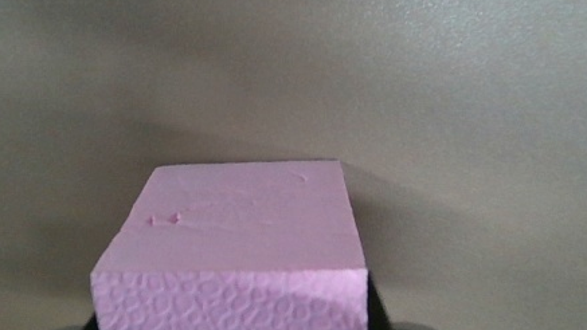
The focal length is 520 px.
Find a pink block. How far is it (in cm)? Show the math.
Location: (229, 282)
Edge pixels: (93, 293), (366, 288)
Span in the image = sqrt((366 - 93)^2 + (293 - 288)^2) = 273 px
Physical span: about 5.9 cm
Depth = focal length * physical span / span in the image = 520 * 5.9 / 273 = 11.2 cm
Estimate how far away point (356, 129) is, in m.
0.17
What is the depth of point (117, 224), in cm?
17.5
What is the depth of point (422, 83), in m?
0.16
